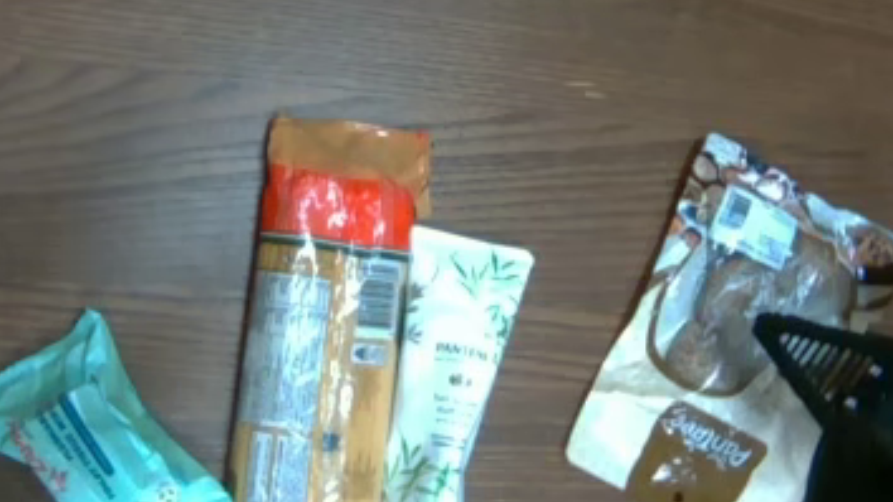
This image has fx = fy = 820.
The distance separating the green packet from the fingertips is 35.0 centimeters.
